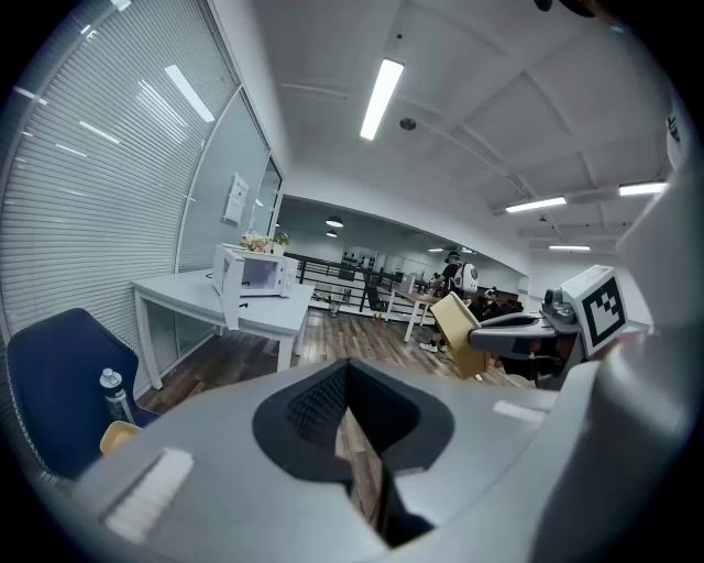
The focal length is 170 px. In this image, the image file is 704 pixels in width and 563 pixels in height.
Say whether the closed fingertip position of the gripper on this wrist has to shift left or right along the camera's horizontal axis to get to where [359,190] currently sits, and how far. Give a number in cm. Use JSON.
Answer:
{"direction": "right", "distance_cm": 20.9}

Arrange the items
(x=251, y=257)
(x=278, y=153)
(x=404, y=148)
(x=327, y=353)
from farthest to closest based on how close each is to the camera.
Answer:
(x=404, y=148), (x=278, y=153), (x=327, y=353), (x=251, y=257)

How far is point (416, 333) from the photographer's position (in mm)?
3027

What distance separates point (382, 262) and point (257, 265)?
3846 mm

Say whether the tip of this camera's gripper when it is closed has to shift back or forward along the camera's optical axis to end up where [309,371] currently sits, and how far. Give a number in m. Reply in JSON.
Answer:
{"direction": "back", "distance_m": 0.025}

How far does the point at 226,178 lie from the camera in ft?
3.859

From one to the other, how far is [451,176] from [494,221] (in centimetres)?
190.3

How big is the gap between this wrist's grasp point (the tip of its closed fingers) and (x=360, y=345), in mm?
2247

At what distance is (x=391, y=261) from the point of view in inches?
177.18

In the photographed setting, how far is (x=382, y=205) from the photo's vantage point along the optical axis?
3.167 metres

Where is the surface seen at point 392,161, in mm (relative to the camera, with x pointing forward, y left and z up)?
(3025, -930, 2494)

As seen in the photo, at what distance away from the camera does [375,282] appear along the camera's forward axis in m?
3.955

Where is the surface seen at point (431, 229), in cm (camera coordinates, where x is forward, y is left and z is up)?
(338.7, -185.9, 110.0)

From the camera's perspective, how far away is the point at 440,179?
10.593ft

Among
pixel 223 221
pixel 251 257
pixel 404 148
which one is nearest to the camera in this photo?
pixel 251 257

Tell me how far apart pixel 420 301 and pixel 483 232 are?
319.9 cm

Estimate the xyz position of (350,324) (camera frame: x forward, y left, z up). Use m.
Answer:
(2.869, -0.037, -0.824)

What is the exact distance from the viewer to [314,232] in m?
4.173

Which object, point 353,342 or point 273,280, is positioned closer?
point 273,280

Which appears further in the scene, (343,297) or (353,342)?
(343,297)

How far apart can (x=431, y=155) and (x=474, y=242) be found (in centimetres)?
237.8

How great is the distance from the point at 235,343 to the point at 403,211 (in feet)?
11.799

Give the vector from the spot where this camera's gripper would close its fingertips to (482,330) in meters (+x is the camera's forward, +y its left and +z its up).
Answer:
(0.057, -0.157, -0.011)

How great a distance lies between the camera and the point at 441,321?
0.735 feet

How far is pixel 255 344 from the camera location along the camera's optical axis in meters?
1.598

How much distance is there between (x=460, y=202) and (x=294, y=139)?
3899 millimetres

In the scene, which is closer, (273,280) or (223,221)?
(273,280)
